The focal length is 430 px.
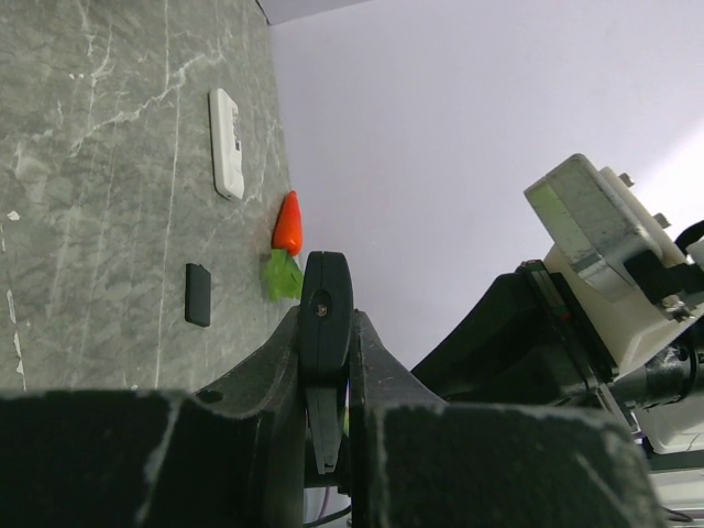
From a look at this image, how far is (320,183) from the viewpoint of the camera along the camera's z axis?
84.4 cm

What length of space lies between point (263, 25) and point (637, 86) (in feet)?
2.252

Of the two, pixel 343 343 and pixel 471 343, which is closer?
pixel 343 343

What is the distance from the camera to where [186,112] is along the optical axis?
1.494 feet

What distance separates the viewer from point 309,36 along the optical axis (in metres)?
0.848

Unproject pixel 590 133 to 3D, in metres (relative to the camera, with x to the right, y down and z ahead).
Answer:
(0.430, -0.239, 0.766)

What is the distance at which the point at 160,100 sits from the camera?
1.338 ft

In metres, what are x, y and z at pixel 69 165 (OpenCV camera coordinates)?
(-0.188, -0.068, 0.285)

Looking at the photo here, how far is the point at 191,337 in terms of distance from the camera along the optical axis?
1.314 ft

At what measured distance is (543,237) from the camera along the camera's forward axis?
781 millimetres

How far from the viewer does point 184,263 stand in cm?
40.7

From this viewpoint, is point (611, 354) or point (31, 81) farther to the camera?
point (31, 81)

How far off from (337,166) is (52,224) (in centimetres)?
62.0

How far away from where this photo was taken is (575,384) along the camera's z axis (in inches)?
6.22

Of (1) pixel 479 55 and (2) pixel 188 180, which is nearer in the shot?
(2) pixel 188 180

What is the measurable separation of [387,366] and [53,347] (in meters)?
0.244

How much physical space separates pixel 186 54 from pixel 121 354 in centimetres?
34.5

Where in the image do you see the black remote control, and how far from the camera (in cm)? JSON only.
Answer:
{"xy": [198, 295], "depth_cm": 41.4}
